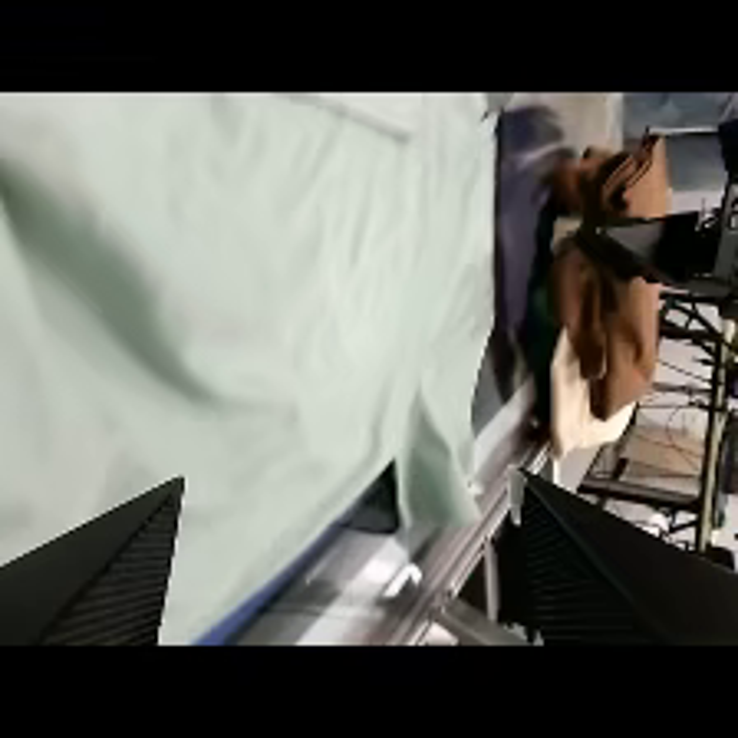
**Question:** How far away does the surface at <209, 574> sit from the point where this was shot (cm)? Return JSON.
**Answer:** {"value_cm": 44.6}

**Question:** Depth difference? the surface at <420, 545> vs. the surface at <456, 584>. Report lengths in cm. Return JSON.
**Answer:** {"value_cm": 55.6}

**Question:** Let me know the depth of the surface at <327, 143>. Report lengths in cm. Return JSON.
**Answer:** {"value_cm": 48.6}

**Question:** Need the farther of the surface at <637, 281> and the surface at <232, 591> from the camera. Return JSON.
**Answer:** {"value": "surface at <637, 281>"}

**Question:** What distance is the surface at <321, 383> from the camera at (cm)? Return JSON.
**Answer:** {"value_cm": 51.4}

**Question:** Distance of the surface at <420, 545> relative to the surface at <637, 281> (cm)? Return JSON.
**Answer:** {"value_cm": 38.4}

